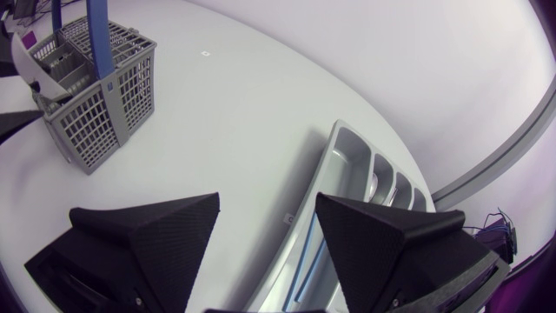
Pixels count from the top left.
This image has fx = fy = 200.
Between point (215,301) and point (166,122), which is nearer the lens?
Point (215,301)
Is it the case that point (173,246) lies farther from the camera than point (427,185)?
No
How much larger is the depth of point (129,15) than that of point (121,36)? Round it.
23 cm
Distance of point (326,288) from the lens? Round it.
19 cm
